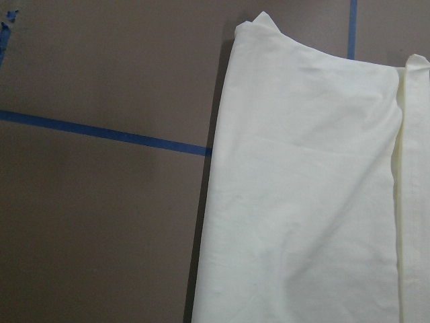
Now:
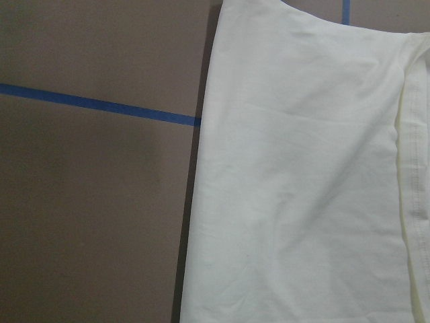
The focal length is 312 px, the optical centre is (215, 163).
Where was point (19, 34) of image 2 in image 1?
[41, 68]
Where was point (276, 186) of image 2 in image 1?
[283, 216]
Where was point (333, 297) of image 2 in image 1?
out of view
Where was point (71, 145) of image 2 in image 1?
[88, 174]
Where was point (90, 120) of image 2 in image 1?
[107, 151]
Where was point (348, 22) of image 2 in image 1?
[353, 57]
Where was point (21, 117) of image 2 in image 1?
[42, 148]
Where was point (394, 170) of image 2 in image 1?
[397, 201]
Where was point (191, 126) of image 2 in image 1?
[202, 156]
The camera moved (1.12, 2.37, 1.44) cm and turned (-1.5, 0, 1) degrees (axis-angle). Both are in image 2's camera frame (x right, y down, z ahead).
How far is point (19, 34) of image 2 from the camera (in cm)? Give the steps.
Same point in image 1: (41, 68)
Lens distortion: small
Corrected for the turn = (41, 68) rotated by (1.5, 0, -1) degrees = (38, 62)
Parallax in y = 62 - 34 = 28 px
Pixels from centre = 62 - 163 = -101 px
Depth = (focal length * move down - pixels from centre * move ahead) / parallax = (312 * 2.37 - (-101) * 1.44) / 28 = (739.44 - (-145.44)) / 28 = 884.88 / 28 = 31.6 cm
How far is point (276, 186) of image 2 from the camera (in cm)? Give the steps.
Same point in image 1: (283, 216)
Lens distortion: small
Corrected for the turn = (283, 216) rotated by (1.5, 0, -1) degrees = (284, 206)
Parallax in y = 206 - 186 = 20 px
Pixels from centre = 206 - 163 = 43 px
Depth = (focal length * move down - pixels from centre * move ahead) / parallax = (312 * 2.37 - 43 * 1.44) / 20 = (739.44 - 61.92) / 20 = 677.52 / 20 = 33.9 cm
